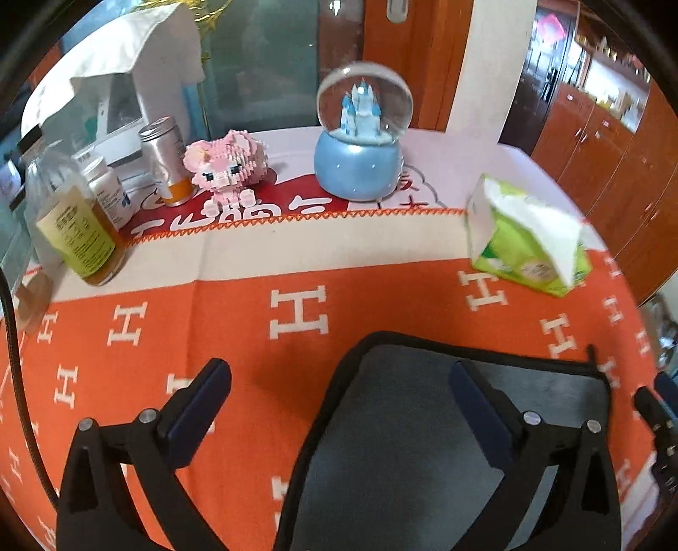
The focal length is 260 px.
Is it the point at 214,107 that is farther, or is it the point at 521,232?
the point at 214,107

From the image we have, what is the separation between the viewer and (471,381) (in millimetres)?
90

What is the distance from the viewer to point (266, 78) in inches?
14.40

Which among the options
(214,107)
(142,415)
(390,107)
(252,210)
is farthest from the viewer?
(214,107)

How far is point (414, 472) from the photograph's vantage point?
0.443 ft

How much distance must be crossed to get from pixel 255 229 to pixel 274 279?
0.069 meters

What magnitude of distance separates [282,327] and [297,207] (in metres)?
0.145

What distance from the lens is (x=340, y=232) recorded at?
0.258 metres

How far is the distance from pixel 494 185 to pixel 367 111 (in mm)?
141

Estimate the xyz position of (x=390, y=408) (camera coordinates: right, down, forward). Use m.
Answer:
(0.036, 0.081, 0.160)

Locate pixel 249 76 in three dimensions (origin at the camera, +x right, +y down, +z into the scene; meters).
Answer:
(-0.166, -0.399, 0.353)

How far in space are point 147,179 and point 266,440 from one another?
398 millimetres

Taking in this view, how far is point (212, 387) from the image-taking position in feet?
0.299

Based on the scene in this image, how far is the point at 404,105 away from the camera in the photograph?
0.216m

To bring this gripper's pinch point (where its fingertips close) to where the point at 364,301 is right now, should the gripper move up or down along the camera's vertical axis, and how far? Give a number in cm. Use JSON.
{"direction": "up", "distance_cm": 2.3}

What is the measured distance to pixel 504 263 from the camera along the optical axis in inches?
8.38

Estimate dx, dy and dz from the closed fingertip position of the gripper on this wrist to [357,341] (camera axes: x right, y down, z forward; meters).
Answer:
(0.015, 0.007, 0.065)

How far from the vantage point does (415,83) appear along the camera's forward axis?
0.364 meters

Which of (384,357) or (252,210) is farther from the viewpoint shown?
(252,210)

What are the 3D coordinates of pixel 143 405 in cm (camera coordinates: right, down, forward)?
(-15.7, 9.5, 15.1)

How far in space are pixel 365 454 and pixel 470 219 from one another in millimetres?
258

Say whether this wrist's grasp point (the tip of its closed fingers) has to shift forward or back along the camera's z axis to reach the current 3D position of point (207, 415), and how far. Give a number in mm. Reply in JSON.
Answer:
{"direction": "back", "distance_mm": 46}

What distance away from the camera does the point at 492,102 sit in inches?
15.01

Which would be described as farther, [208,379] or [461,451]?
[461,451]

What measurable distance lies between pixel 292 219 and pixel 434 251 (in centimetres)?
15.0

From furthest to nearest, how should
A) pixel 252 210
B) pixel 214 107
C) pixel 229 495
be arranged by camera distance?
pixel 214 107 > pixel 252 210 > pixel 229 495

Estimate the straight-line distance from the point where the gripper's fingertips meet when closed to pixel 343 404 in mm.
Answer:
53
